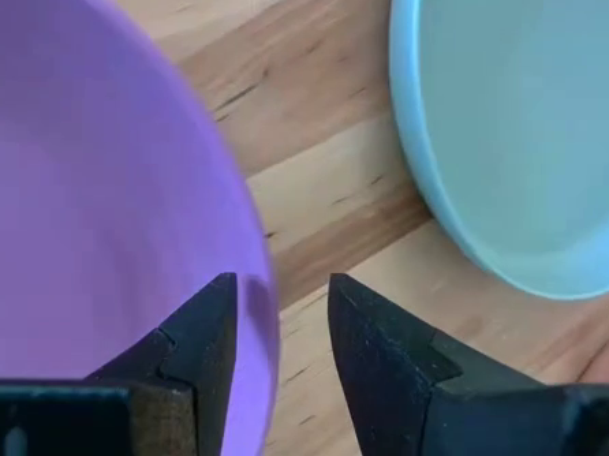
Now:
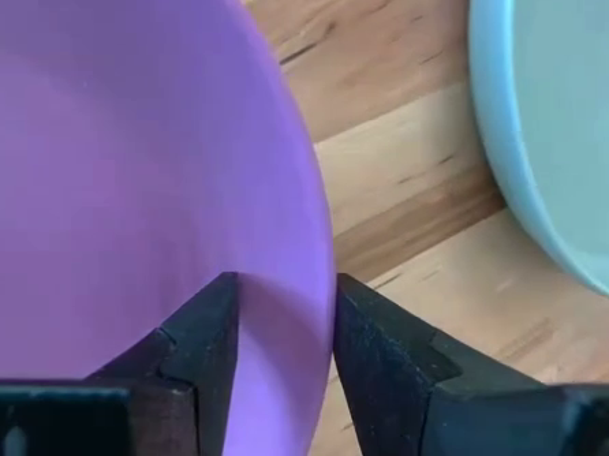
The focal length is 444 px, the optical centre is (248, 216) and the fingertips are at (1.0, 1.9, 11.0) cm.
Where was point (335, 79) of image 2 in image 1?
[273, 116]
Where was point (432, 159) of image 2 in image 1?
[363, 180]
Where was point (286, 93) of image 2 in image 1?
[214, 129]
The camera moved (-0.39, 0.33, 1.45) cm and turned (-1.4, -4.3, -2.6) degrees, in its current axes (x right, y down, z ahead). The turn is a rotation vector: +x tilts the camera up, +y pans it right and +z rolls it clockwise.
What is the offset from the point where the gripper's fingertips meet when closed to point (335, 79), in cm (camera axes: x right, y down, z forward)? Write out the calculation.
In image 1: (273, 116)
Lens distortion: small
With the camera's turn undone = (273, 116) rotated by (1.4, 4.3, 2.6) degrees = (312, 106)
Parallax in y = 106 - 79 = 27 px
Pixels from centre = 106 - 216 = -110 px
Depth = (focal length * move down - pixels from centre * move ahead) / parallax = (444 * 0.33 - (-110) * 1.45) / 27 = (146.52 - (-159.5)) / 27 = 306.02 / 27 = 11.3 cm
Right of the camera = (x - centre x) * depth / focal length = (335 - 248) * 11.3 / 444 = 2.2 cm
Down from the camera = (y - centre y) * depth / focal length = (79 - 216) * 11.3 / 444 = -3.5 cm
From the fingertips = (right, down, depth) - fingertips = (2.2, -3.5, 11.3) - (1.0, 1.9, 11.0) = (1.2, -5.4, 0.3) cm
Between the fingers? no
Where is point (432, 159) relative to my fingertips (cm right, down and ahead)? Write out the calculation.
In image 1: (363, 180)
Lens distortion: small
With the camera's turn undone = (363, 180) rotated by (1.4, 4.3, 2.6) degrees = (401, 174)
Parallax in x = 401 - 432 = -31 px
Pixels from centre = 401 - 248 = 153 px
Depth = (focal length * move right - pixels from centre * move ahead) / parallax = (444 * (-0.39) - 153 * 1.45) / (-31) = (-173.16 - 221.85) / (-31) = -395.01 / (-31) = 12.7 cm
Right of the camera = (x - centre x) * depth / focal length = (432 - 248) * 12.7 / 444 = 5.3 cm
Down from the camera = (y - centre y) * depth / focal length = (159 - 216) * 12.7 / 444 = -1.6 cm
From the fingertips = (right, down, depth) - fingertips = (5.3, -1.6, 12.7) - (1.0, 1.9, 11.0) = (4.3, -3.5, 1.7) cm
Between the fingers? no
